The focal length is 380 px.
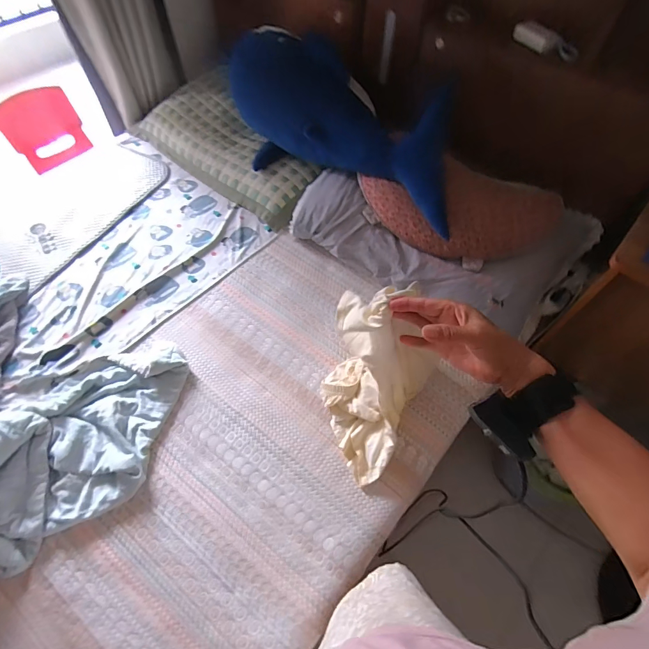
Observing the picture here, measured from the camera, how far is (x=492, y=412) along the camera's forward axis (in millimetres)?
396

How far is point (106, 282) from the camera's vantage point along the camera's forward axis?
1.041 metres

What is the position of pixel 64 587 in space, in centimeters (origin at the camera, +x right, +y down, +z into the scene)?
(-46.7, 47.3, 67.8)

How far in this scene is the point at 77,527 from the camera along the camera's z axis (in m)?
0.720

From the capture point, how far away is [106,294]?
40.28 inches

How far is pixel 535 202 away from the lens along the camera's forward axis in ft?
2.983

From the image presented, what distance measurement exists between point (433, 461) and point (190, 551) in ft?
1.714

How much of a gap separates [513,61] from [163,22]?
1.154 meters

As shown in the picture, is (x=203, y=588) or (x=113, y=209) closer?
(x=203, y=588)

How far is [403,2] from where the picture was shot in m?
0.938

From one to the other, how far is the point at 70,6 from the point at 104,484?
1.316m

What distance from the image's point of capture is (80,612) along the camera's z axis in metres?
0.664

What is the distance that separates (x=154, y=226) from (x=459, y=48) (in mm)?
961

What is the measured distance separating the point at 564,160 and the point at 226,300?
0.923 m

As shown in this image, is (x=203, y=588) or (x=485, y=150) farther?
(x=485, y=150)

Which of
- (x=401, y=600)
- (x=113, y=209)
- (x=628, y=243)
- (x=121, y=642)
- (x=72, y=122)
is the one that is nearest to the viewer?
(x=401, y=600)

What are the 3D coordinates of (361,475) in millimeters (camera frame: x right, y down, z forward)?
(78, 314, 784)

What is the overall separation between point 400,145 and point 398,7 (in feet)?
1.198

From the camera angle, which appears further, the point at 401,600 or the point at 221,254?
the point at 221,254

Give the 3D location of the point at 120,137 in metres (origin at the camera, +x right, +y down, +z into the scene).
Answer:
(-0.764, -0.700, 1.412)

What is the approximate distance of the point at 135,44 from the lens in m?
1.229

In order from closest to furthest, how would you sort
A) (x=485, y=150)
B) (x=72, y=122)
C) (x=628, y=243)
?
(x=628, y=243)
(x=485, y=150)
(x=72, y=122)

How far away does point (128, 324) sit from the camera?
0.975 m
